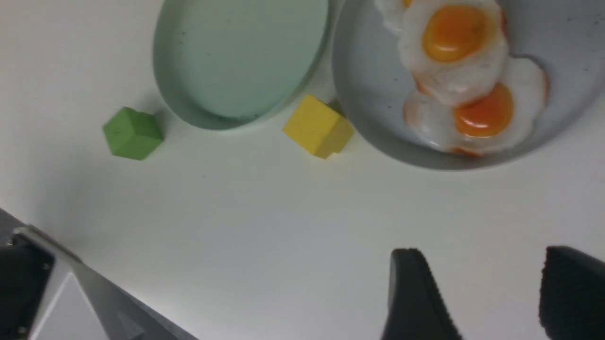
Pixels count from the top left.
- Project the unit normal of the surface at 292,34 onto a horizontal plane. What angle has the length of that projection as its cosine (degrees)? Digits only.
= 89
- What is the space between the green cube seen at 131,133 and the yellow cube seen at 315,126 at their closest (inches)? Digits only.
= 6.2
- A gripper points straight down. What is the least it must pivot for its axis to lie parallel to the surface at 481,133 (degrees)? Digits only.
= 70
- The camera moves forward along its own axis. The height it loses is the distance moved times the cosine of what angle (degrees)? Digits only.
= 30
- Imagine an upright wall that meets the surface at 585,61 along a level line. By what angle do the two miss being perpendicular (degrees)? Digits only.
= 1
